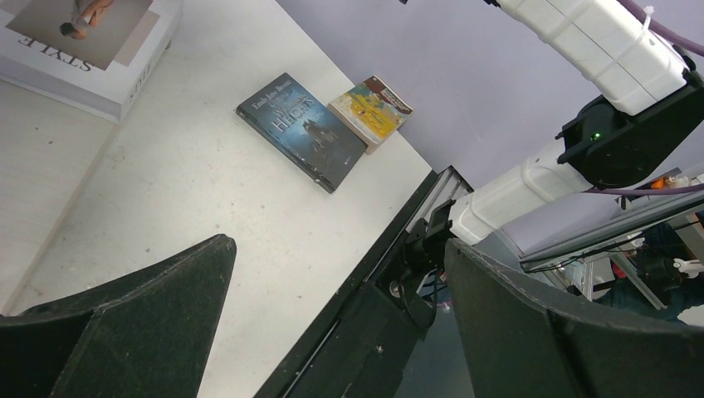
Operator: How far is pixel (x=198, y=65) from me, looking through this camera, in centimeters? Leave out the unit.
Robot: 61.8
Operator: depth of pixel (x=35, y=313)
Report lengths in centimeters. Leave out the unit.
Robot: 7.1
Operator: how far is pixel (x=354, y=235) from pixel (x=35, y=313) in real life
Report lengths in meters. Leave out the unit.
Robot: 0.569
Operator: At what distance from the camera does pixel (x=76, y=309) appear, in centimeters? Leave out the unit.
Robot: 7.2
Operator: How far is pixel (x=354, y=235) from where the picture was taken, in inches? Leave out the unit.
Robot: 25.0
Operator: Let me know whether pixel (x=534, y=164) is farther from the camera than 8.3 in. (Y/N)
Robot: Y
